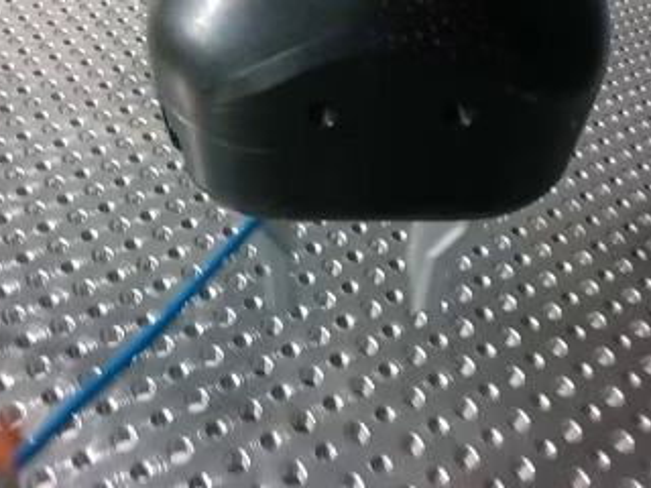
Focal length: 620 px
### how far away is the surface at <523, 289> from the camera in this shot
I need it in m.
Looks like 0.293 m.

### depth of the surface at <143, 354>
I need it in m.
Approximately 0.238 m.

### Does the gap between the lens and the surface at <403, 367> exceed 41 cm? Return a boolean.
False

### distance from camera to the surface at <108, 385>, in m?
It's roughly 0.227 m from the lens.

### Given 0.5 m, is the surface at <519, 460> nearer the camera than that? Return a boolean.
True

